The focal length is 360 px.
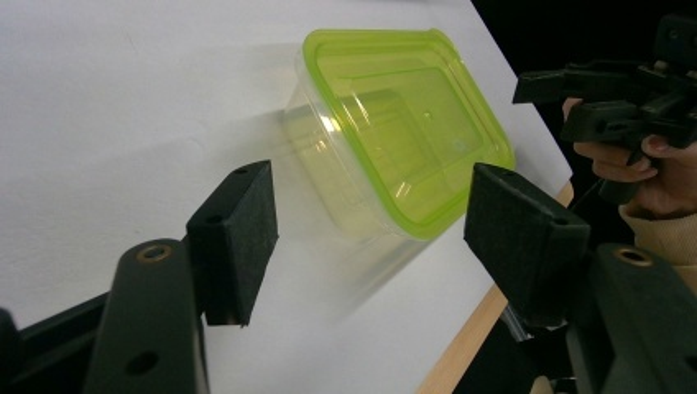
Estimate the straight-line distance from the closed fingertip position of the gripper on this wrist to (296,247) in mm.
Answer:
78

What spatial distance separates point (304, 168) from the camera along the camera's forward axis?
197mm

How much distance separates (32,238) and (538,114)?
1.841 ft

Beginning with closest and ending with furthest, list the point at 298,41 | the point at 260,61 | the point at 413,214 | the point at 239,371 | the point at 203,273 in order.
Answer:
the point at 203,273 → the point at 239,371 → the point at 413,214 → the point at 260,61 → the point at 298,41

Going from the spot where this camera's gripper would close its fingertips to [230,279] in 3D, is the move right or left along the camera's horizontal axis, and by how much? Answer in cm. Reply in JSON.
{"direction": "left", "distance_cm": 2.9}

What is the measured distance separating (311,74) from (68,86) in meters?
0.095

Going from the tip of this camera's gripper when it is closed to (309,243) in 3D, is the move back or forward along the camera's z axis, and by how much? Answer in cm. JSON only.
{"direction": "forward", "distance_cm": 7.2}

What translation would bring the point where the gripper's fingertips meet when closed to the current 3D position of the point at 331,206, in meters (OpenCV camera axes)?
(-0.014, 0.009, 0.087)

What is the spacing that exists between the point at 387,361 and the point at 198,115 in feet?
0.502

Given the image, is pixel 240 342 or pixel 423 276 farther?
pixel 423 276

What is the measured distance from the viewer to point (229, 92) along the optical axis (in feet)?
0.606

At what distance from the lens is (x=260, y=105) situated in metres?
0.194

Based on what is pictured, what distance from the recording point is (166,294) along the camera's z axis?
0.060 meters

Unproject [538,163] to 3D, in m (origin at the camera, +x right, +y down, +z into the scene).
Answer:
(0.224, -0.040, 0.419)

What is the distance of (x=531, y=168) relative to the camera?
0.400m

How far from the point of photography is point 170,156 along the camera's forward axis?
15.3 centimetres

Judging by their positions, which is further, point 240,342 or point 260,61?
point 260,61

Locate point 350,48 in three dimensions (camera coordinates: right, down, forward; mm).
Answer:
(1, -74, 178)

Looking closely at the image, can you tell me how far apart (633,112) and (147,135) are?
27.6 centimetres

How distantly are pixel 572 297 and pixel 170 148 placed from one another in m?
0.154

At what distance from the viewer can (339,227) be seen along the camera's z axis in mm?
195

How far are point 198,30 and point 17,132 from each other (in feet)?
0.325

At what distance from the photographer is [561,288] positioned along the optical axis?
0.255ft

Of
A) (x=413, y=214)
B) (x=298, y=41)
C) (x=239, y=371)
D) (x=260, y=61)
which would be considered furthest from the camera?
(x=298, y=41)

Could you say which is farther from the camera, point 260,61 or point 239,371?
point 260,61

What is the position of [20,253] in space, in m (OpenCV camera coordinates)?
(-0.103, 0.018, 0.111)

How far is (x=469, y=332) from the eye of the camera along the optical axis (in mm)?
234
